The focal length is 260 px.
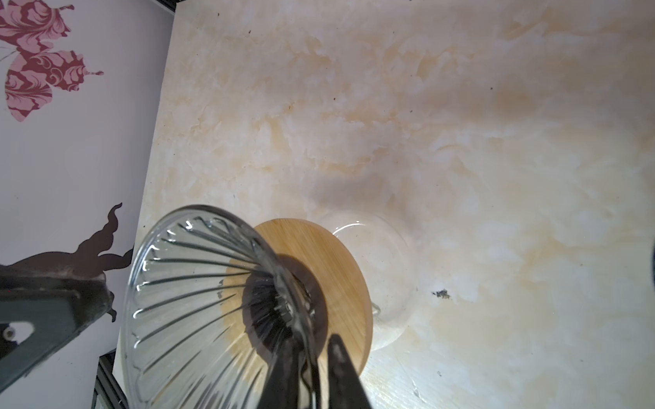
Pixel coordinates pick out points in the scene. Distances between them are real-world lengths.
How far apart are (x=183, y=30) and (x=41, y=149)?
30.4cm

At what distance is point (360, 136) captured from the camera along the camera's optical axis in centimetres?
26.5

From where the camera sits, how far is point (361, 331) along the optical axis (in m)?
0.125

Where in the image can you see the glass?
[198,302]

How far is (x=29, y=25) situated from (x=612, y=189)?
701 mm

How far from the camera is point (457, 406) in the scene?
212mm

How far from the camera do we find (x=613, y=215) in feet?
0.576

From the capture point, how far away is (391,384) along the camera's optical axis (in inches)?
9.35

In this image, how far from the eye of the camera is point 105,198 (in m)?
0.496

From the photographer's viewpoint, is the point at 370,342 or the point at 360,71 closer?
the point at 370,342

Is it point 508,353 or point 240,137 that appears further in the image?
point 240,137

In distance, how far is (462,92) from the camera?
0.221 metres

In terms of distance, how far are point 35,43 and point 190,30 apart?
9.03 inches

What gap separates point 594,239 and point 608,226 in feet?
0.034

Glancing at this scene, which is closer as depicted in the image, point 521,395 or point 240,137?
point 521,395

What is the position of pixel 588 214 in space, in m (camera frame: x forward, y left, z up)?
(0.181, -0.169, -0.006)

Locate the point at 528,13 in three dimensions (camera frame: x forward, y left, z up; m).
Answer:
(0.201, -0.148, 0.133)

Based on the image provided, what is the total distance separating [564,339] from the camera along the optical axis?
0.604ft
